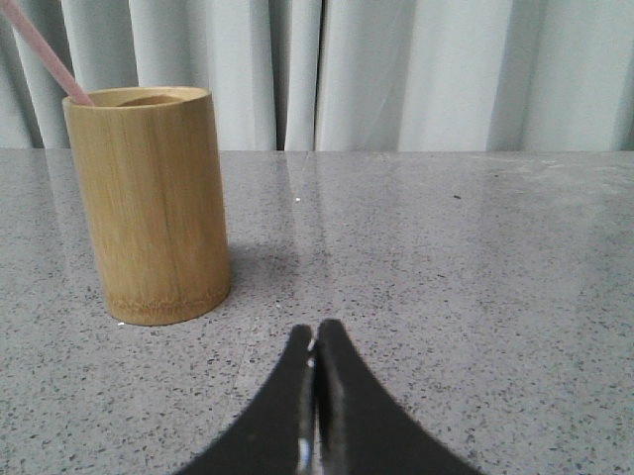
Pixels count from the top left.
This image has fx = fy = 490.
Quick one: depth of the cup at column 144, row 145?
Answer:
The depth is 24.7 centimetres.
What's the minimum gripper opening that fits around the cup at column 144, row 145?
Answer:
Around 7.5 centimetres across.
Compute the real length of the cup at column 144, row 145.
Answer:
About 15.0 centimetres, I think.
